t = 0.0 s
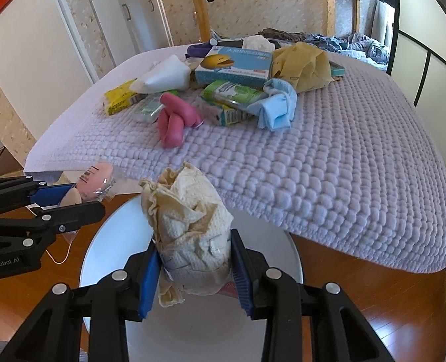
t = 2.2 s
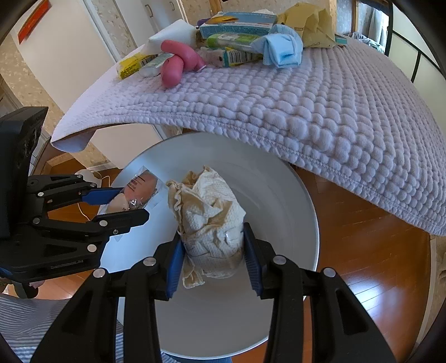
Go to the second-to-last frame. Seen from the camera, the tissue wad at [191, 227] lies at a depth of 9.2 cm.
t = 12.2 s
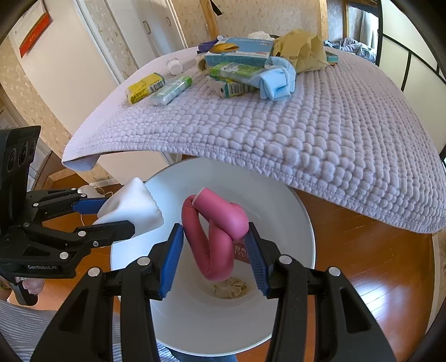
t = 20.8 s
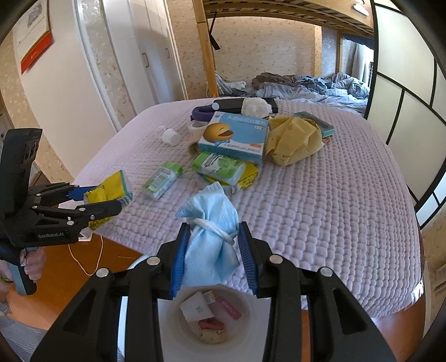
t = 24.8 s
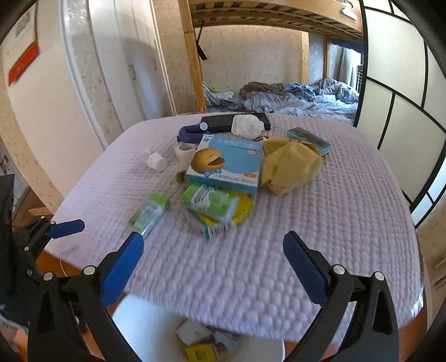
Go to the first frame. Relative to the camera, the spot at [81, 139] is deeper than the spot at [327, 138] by 4.7 cm.
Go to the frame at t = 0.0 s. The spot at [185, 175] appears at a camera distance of 10.2 cm.
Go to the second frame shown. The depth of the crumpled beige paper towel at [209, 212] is 9.1 cm.
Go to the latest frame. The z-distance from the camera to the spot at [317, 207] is 21.0 cm.
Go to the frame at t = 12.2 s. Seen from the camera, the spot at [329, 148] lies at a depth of 12.5 cm.
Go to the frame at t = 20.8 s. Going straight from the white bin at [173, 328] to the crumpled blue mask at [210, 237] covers 39.0 cm.
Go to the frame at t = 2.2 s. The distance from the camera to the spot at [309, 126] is 9.6 cm.
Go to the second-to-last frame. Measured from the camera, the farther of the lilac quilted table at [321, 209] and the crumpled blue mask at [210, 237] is the lilac quilted table.
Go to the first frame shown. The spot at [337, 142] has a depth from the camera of 19.9 cm.
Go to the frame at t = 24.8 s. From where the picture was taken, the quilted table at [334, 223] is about 18.6 cm away.
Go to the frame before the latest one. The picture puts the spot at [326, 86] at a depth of 153.8 cm.
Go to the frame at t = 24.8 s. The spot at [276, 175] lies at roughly 19.3 cm from the camera.
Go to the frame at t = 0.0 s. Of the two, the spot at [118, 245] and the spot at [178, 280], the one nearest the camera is the spot at [178, 280].
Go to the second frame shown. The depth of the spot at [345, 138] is 8.8 cm.
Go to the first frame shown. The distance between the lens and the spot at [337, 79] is 28.9 cm.
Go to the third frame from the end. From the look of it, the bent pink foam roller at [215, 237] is 10.3 cm from the camera.
